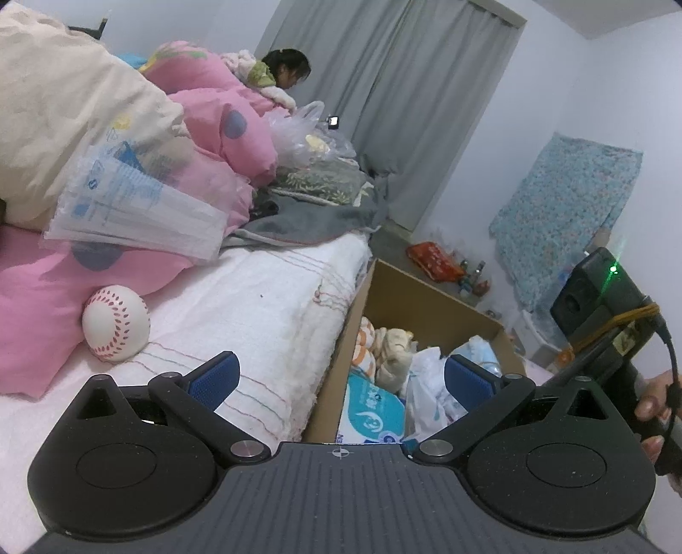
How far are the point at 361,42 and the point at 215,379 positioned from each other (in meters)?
3.057

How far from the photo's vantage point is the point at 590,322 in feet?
0.516

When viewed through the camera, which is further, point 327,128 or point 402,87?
point 402,87

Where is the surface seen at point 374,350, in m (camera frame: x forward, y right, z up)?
(0.371, 0.037, -0.081)

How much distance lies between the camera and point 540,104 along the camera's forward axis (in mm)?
1917

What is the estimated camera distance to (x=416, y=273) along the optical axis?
2112mm

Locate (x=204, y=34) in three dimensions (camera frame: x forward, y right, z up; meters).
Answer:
(1.948, -1.191, 2.129)

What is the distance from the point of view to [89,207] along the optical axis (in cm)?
15.9

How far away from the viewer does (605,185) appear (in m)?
1.244

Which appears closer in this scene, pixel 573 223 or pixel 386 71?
pixel 573 223

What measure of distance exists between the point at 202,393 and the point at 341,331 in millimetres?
256

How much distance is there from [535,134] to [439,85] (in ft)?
3.091

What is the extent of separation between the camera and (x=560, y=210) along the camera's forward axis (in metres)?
1.630

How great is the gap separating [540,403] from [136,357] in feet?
0.777

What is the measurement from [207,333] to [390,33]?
3.024m

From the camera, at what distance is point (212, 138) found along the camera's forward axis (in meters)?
0.492

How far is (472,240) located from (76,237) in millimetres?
2724

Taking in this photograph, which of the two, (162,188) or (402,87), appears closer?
(162,188)

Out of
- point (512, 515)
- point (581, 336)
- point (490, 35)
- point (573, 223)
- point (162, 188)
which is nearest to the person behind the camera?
point (512, 515)

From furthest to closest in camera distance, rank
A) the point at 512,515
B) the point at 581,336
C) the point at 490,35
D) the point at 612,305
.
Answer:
the point at 490,35, the point at 581,336, the point at 612,305, the point at 512,515

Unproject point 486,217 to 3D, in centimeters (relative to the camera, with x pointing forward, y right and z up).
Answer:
(245.9, 120.0, 53.4)

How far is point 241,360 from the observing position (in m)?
0.220

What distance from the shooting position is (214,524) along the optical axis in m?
0.038
